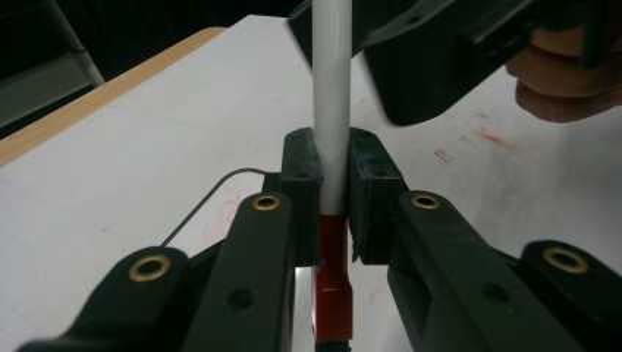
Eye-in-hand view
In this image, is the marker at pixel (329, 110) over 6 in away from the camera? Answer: nope
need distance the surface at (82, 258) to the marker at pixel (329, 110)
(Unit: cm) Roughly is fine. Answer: 20 cm
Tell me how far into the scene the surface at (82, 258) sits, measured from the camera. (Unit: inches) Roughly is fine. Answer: 8 in
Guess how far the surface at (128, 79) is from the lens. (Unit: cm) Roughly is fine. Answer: 43 cm
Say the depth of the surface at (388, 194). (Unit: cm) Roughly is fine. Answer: 8 cm
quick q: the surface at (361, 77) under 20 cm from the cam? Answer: nope
